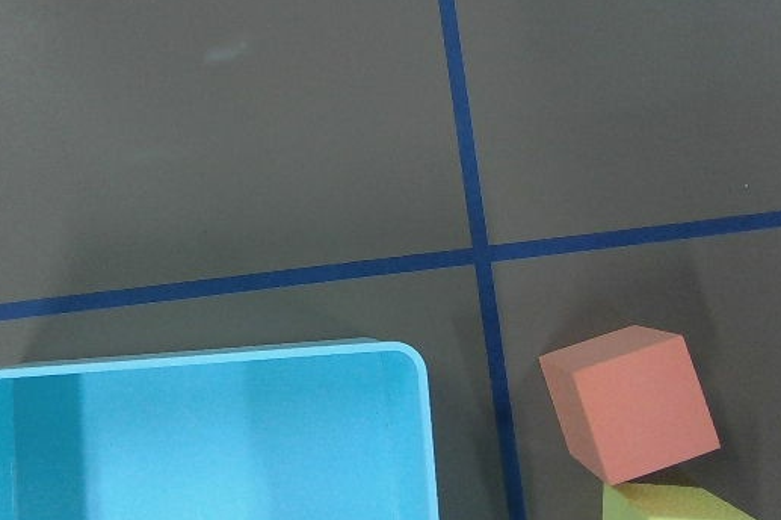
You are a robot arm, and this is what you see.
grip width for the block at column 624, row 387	3.2in
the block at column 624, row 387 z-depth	14.3in
